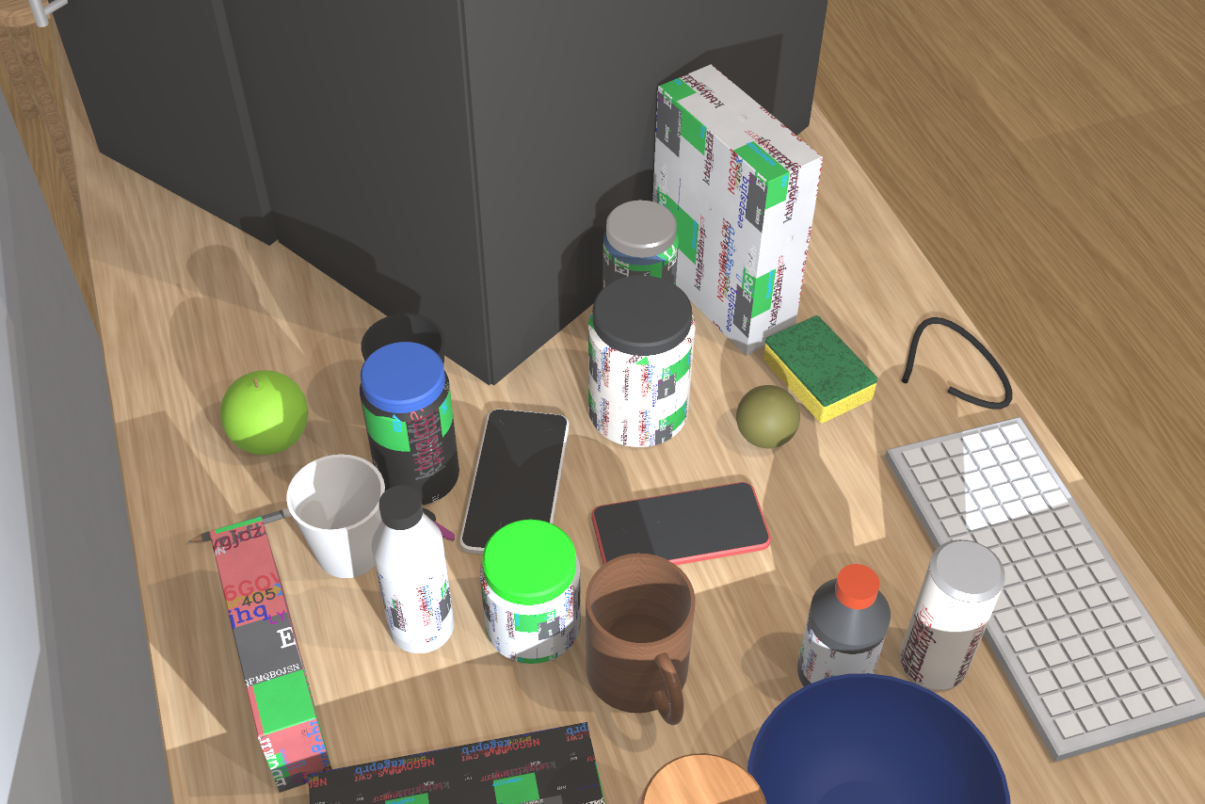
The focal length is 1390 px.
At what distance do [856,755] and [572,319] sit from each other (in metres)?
0.50

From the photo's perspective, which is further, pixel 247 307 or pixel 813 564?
pixel 247 307

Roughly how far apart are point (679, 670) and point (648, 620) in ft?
0.23

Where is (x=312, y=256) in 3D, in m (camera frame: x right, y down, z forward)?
(-0.285, -0.143, 1.360)

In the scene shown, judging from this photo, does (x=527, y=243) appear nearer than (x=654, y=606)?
No

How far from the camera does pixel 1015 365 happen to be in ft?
7.53

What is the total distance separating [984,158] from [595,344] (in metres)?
1.71

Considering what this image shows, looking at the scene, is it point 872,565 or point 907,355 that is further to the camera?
point 907,355

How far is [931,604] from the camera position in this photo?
99.9 cm

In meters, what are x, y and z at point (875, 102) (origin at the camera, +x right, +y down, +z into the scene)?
(0.539, -0.594, 2.747)

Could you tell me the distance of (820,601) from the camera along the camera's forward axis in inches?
39.75

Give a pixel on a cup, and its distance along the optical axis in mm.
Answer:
(338,506), 1147 mm

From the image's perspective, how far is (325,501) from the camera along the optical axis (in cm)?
113.7

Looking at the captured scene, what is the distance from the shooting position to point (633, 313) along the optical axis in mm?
1145

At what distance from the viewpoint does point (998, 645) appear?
42.64 inches

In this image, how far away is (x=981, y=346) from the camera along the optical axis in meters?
1.30

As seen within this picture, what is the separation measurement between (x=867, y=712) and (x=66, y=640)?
0.80 m

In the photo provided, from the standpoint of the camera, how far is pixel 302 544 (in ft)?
3.79

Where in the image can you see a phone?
[514,474]
